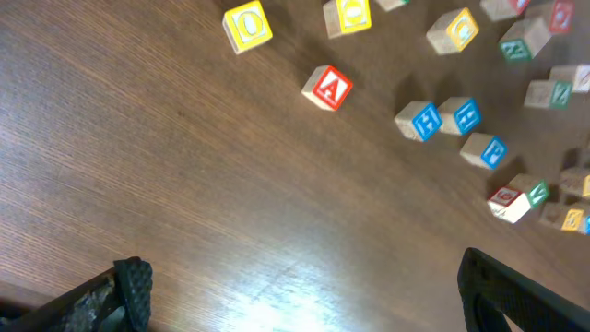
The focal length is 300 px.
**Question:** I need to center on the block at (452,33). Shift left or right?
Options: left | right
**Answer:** right

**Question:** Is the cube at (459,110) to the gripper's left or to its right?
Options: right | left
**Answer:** right

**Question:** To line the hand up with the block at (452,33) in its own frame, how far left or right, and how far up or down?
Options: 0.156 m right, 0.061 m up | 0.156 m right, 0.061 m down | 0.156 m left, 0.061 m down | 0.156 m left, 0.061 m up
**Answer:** 0.156 m right, 0.061 m up

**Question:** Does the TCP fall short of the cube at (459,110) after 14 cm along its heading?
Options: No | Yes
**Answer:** Yes

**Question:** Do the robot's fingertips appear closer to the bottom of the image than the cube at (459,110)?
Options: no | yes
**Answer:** yes

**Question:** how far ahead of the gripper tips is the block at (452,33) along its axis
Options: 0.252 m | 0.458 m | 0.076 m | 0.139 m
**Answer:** 0.252 m

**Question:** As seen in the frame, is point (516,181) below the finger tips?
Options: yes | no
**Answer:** no

